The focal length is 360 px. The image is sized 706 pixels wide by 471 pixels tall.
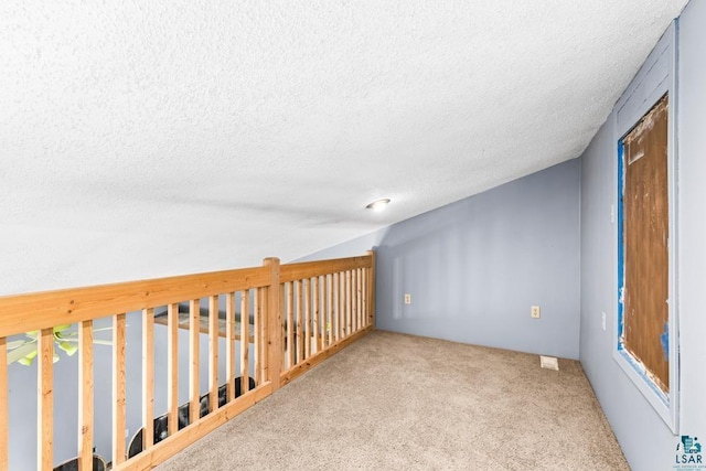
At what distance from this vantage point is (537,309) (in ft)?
10.6

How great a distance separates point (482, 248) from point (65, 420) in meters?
4.42

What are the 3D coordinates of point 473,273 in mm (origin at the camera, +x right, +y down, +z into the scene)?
(1157, 359, 3477)

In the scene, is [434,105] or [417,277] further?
[417,277]

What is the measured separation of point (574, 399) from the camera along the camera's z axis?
7.59 feet

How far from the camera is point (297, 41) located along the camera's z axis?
39.2 inches

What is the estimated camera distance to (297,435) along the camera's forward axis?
6.28ft

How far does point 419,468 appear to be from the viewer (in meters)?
1.66

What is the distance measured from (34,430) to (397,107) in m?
4.32

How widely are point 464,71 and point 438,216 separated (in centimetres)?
240

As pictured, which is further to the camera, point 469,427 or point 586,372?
point 586,372

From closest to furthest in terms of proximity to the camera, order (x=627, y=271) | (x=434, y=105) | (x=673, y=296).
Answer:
1. (x=673, y=296)
2. (x=434, y=105)
3. (x=627, y=271)

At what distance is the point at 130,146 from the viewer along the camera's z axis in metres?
1.29

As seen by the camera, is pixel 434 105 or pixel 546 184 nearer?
pixel 434 105

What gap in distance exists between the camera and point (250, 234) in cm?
291

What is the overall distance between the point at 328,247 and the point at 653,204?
10.5 ft

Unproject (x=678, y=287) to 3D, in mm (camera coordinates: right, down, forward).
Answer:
(1069, 170, 1189)

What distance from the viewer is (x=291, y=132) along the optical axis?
1.49 m

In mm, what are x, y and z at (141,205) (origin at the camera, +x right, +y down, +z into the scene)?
(-1076, -152, 1849)

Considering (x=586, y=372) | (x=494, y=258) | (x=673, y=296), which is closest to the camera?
(x=673, y=296)

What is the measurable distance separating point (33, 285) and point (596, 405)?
3609 millimetres

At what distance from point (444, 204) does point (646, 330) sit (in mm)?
2182

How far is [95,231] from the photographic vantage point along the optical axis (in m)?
2.00
